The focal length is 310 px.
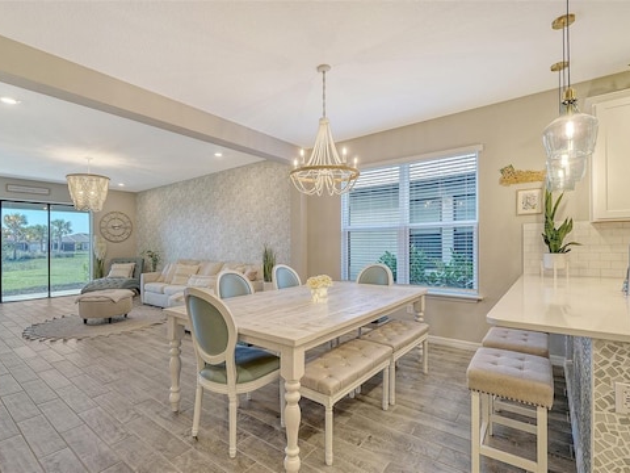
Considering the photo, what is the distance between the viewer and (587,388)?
155 cm

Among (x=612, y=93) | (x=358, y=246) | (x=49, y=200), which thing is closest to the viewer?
(x=612, y=93)

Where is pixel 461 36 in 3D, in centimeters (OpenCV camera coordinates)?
(106, -146, 235)

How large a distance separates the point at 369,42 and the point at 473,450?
2.71 m

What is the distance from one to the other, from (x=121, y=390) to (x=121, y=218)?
6.97 m

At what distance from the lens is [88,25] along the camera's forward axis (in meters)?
2.03

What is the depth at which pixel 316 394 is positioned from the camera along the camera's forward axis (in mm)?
1899

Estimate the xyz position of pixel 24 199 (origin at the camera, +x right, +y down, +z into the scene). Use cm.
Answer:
(-662, -85, 672)

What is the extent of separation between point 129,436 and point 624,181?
4.23 m

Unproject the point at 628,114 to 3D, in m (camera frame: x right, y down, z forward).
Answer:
(2.52, -0.98, 2.68)

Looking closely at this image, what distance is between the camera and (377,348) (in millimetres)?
2412

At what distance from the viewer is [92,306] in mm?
4687

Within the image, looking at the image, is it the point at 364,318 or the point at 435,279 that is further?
the point at 435,279

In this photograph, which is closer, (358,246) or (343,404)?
(343,404)

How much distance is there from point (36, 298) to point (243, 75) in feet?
25.0

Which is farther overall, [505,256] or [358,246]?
[358,246]

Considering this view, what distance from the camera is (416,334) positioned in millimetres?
2904

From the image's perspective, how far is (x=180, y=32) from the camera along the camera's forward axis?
2.16 meters

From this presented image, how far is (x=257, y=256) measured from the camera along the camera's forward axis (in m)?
5.85

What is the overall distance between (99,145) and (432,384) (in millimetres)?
5326

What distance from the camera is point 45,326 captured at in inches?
182

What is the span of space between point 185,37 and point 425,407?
3305 millimetres

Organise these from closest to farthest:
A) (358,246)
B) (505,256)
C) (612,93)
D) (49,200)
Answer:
(612,93) < (505,256) < (358,246) < (49,200)
